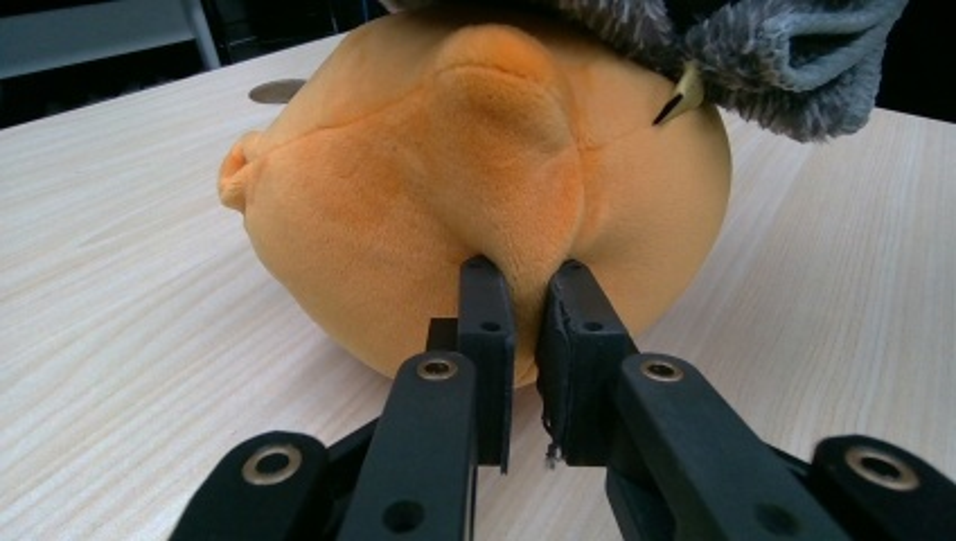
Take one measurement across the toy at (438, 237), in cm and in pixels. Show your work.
Physical span ≈ 9.7 cm
Endpoints: (335, 337), (624, 60)
Apparent span = sqrt((624 - 335)^2 + (337 - 60)^2) = 400 px
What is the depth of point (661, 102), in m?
0.099
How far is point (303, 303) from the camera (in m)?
0.130
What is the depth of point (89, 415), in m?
0.155
